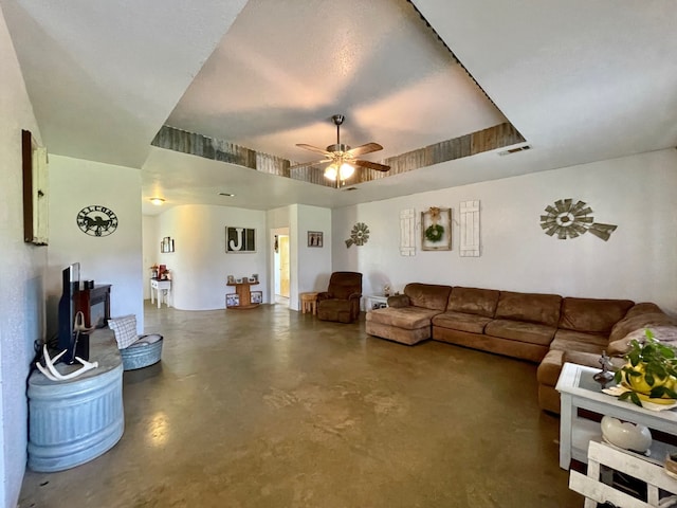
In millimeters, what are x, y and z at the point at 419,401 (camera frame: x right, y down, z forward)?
(760, 1385, 2719)

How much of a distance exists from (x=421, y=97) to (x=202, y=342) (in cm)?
449

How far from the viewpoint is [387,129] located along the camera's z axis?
3.45 metres

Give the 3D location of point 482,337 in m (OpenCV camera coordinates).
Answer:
(2.03, 1.17, 4.08)

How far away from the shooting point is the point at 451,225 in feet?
17.7

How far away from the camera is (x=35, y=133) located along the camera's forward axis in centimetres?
237

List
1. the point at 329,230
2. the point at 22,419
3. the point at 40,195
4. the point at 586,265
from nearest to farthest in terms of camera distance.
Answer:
the point at 22,419 → the point at 40,195 → the point at 586,265 → the point at 329,230

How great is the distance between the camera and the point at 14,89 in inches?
65.4

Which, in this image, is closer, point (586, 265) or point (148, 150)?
point (148, 150)

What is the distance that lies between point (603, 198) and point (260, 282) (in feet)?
23.5

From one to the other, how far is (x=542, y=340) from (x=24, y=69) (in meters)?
5.27

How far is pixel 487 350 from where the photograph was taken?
404 cm

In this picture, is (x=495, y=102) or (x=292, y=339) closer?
(x=495, y=102)

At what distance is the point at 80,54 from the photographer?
167cm

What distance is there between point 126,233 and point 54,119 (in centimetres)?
161

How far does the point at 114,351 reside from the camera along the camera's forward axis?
246 cm

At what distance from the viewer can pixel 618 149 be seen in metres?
3.50

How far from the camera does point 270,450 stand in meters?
2.05

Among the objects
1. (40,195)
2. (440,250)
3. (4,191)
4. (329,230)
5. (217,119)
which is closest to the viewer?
(4,191)

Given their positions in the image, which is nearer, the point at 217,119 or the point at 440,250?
the point at 217,119

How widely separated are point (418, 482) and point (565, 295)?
3820 millimetres

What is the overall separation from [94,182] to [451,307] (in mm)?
5458

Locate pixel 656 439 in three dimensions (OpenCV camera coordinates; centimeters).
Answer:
(182, 107, 166)
